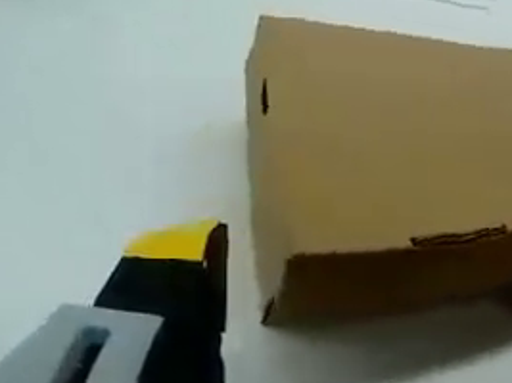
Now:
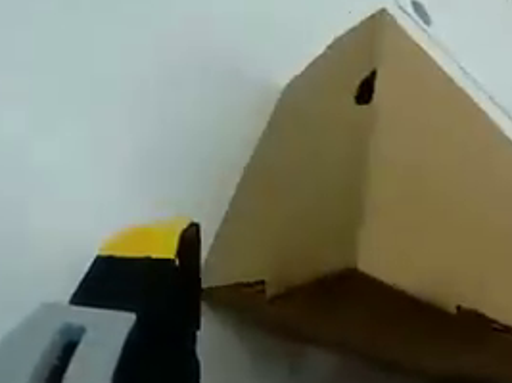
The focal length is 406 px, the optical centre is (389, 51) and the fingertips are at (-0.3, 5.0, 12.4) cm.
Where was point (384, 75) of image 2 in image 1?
[273, 76]
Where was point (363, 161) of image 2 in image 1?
[281, 158]
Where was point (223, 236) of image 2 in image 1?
[254, 266]
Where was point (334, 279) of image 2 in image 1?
[295, 270]
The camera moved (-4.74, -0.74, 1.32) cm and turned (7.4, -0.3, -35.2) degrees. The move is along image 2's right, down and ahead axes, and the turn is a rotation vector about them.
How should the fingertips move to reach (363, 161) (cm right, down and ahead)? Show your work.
Same point in image 1: (281, 158)
Lens distortion: small
With the camera's turn undone = (281, 158) rotated by (-7.4, 0.3, 35.2) degrees = (221, 127)
Shift in x = 221 − 363 = -142 px
Pixels from centre = 221 − 389 = -168 px
Depth = (focal length × move right − pixels from centre × move ahead) / shift = (406 × (-4.74) − (-168) × 1.32) / (-142) = (-1924.44 − (-221.76)) / (-142) = -1702.68 / (-142) = 12.0 cm
Right of the camera ≈ -0.8 cm
Down from the camera ≈ 3.4 cm
From the fingertips = (right, down, depth) − fingertips = (-0.8, 3.4, 12.0) − (-0.3, 5.0, 12.4) = (-0.5, -1.6, -0.4) cm
Would the fingertips close on that exact spot? maybe
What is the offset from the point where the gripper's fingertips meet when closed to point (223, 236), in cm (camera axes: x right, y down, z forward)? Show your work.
Same point in image 1: (254, 266)
Lens distortion: too large to triangulate
Estimated depth ≈ 15.9 cm
Right of the camera ≈ -7.5 cm
Down from the camera ≈ 8.4 cm
From the fingertips = (right, down, depth) − fingertips = (-7.5, 8.4, 15.9) − (-0.3, 5.0, 12.4) = (-7.2, 3.4, 3.5) cm
Would the fingertips close on that exact spot? no
